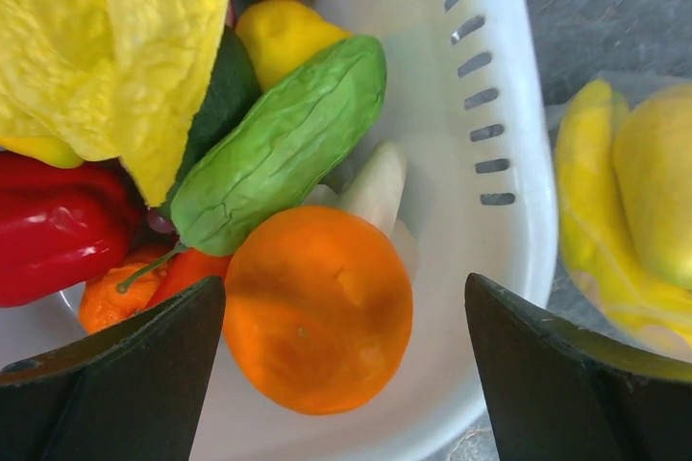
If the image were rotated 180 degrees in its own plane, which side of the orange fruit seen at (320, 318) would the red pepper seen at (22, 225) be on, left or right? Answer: Right.
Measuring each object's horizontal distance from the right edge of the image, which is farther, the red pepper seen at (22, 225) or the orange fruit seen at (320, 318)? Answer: The red pepper.
